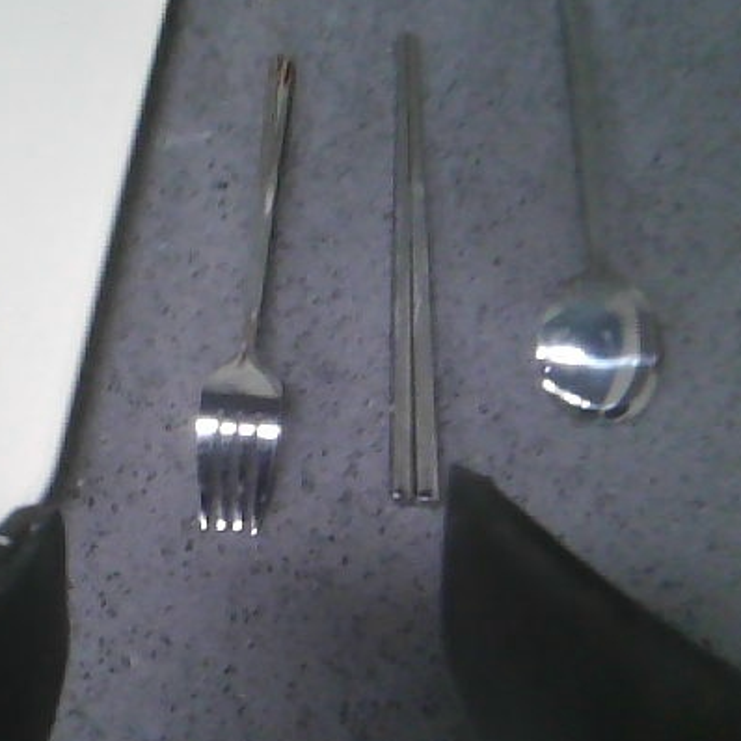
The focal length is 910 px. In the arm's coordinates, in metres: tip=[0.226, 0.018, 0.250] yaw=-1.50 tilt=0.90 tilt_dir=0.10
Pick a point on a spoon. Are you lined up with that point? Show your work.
Spoon: pixel (596, 339)
Where the gripper would land if lowered straight down: (289, 722)
Offset right in the image ≈ 0.101 m
Offset up in the image ≈ 0.107 m
Image right, in the arm's axes = (cos(yaw), sin(yaw)) = (cos(-1.50), sin(-1.50)) = (0.071, -0.997)
Image up, in the arm's axes = (-sin(yaw), cos(yaw)) = (0.997, 0.071)
Move = offset right * image right + offset up * image up = 0.101 * (0.071, -0.997) + 0.107 * (0.997, 0.071) = (0.114, -0.093) m
Target = tip + move = (0.226, 0.018) + (0.114, -0.093) = (0.340, -0.075) m
Distance to move = sqrt(0.114^2 + (-0.093)^2) = 0.147 m
Lined up (within 0.02 m)? 0.147 >= 0.02, so no
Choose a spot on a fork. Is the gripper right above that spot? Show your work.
Fork: pixel (244, 378)
Where the gripper would land if lowered straight down: (289, 722)
Offset right in the image ≈ -0.009 m
Offset up in the image ≈ 0.096 m
Image right, in the arm's axes = (cos(yaw), sin(yaw)) = (cos(-1.50), sin(-1.50)) = (0.071, -0.997)
Image up, in the arm's axes = (-sin(yaw), cos(yaw)) = (0.997, 0.071)
Move = offset right * image right + offset up * image up = -0.009 * (0.071, -0.997) + 0.096 * (0.997, 0.071) = (0.095, 0.016) m
Target = tip + move = (0.226, 0.018) + (0.095, 0.016) = (0.321, 0.034) m
Distance to move = sqrt(0.095^2 + 0.016^2) = 0.096 m
Lined up (within 0.02 m)? 0.096 >= 0.02, so no
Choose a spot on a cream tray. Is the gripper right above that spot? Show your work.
Cream tray: pixel (26, 114)
Where the gripper would land if lowered straight down: (289, 722)
Offset right in the image ≈ -0.087 m
Offset up in the image ≈ 0.204 m
Image right, in the arm's axes = (cos(yaw), sin(yaw)) = (cos(-1.50), sin(-1.50)) = (0.071, -0.997)
Image up, in the arm's axes = (-sin(yaw), cos(yaw)) = (0.997, 0.071)
Move = offset right * image right + offset up * image up = -0.087 * (0.071, -0.997) + 0.204 * (0.997, 0.071) = (0.197, 0.101) m
Target = tip + move = (0.226, 0.018) + (0.197, 0.101) = (0.423, 0.119) m
Distance to move = sqrt(0.197^2 + 0.101^2) = 0.221 m
Lined up (within 0.02 m)? 0.221 >= 0.02, so no
